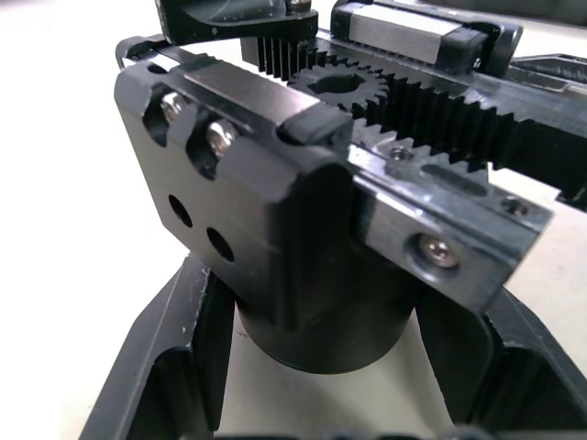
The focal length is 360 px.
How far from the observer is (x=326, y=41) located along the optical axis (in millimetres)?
72

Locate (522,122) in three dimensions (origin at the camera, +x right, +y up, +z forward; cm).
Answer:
(3.4, 1.4, 5.2)

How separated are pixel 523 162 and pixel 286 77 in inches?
1.90

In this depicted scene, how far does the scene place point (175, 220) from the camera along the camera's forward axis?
0.064 metres

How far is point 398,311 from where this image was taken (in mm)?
78

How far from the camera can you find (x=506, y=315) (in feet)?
0.208

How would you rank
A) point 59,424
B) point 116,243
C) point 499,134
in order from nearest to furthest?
point 499,134 < point 59,424 < point 116,243

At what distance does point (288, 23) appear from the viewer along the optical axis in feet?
0.229

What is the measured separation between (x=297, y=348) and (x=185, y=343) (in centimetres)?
2.8

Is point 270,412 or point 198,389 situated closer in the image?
point 198,389

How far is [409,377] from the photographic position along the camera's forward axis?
90 millimetres

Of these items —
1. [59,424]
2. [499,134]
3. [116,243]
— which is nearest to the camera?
[499,134]

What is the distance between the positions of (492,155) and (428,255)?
0.021 meters

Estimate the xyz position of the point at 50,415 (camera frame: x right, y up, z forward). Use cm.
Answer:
(-5.6, -4.6, 8.3)

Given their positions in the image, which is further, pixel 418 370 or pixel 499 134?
pixel 418 370

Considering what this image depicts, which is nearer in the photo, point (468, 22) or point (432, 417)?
point (468, 22)

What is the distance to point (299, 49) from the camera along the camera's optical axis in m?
0.071

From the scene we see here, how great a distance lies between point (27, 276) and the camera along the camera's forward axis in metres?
0.114

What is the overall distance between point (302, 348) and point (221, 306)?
20 mm

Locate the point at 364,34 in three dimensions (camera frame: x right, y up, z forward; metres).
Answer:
(0.014, 0.035, 0.069)

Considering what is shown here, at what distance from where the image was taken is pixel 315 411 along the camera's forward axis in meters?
0.085
